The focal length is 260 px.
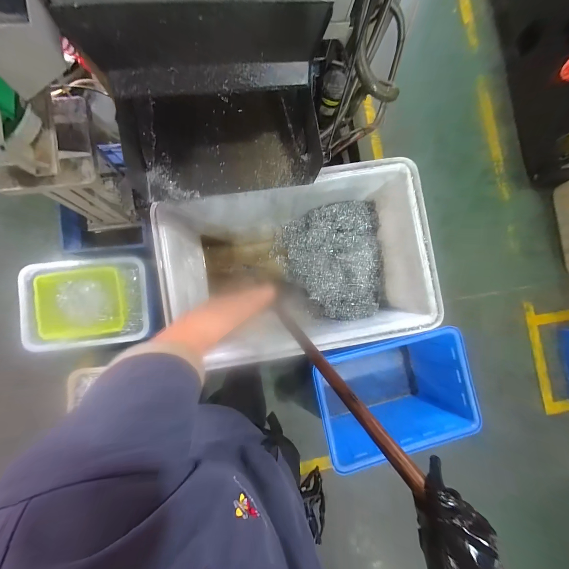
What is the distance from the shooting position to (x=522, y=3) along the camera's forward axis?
4.650 feet

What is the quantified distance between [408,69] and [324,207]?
1.733 meters

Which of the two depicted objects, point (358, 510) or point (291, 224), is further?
point (358, 510)

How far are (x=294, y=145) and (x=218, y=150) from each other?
27.5 cm

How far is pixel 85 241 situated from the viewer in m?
1.255

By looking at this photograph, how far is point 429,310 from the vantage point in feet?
3.271

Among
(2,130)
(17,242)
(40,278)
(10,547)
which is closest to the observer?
(10,547)

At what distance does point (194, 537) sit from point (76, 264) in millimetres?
1290

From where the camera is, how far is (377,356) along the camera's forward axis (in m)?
1.415

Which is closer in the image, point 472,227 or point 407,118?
point 472,227

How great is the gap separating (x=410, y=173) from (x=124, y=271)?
1.278 m

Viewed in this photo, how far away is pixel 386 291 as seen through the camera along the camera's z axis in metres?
1.268

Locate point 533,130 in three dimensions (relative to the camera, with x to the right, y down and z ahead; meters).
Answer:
(1.409, -0.872, 1.450)

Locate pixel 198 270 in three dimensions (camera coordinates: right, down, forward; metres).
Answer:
(-0.416, -0.069, 1.240)

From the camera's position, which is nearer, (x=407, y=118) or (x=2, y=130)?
(x=2, y=130)

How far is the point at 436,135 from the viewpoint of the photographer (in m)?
1.654

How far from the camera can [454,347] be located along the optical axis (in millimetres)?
1125

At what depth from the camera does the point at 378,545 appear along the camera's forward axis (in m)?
1.390

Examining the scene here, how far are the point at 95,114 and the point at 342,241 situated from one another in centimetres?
150.3

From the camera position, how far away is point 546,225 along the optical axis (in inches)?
58.52

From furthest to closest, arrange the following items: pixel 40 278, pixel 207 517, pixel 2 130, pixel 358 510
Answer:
pixel 358 510, pixel 40 278, pixel 2 130, pixel 207 517

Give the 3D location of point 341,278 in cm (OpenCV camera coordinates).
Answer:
(24.9, -2.6, 112.6)

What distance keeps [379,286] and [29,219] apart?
1.743 meters
